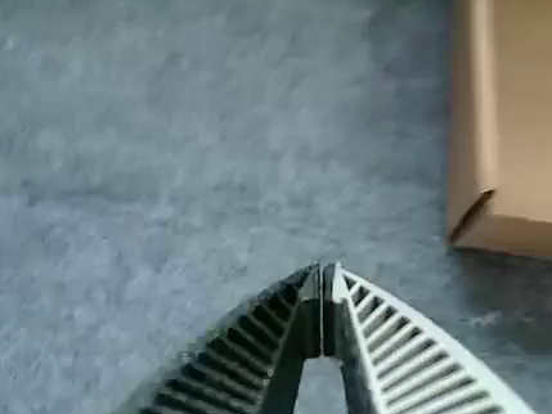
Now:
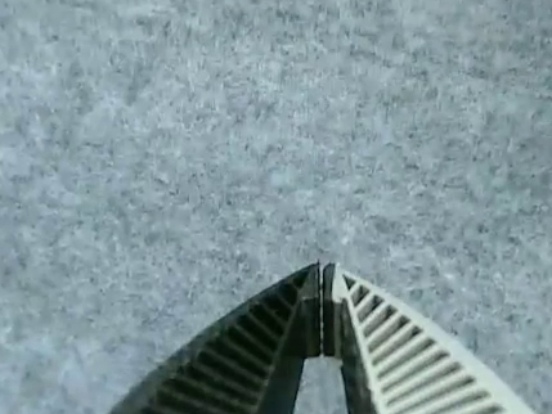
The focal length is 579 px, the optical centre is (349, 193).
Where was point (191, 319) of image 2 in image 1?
hidden
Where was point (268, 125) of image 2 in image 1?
[243, 281]
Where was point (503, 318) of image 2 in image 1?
hidden
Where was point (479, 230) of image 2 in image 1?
hidden
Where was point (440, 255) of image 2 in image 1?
hidden
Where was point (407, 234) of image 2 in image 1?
hidden
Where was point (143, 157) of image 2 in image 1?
[165, 309]
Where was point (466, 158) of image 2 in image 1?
hidden
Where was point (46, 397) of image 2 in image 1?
out of view
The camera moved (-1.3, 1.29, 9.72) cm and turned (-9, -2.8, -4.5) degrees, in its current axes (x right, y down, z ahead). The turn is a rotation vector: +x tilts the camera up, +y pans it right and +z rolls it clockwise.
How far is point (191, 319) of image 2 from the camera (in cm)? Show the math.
In image 1: hidden, so can't triangulate
Depth by eye: about 13.9 cm
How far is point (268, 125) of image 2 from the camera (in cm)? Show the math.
In image 1: (243, 281)
Lens distortion: small
Corrected for the turn = (243, 281) rotated by (9, 2.8, 4.5) degrees = (270, 182)
Shift in y = 182 - 125 = 57 px
Pixels from centre = 182 - 193 = -11 px
Depth = (focal length * move down - pixels from centre * move ahead) / shift = (579 * 1.29 - (-11) * 9.72) / 57 = (746.91 - (-106.92)) / 57 = 853.83 / 57 = 15.0 cm
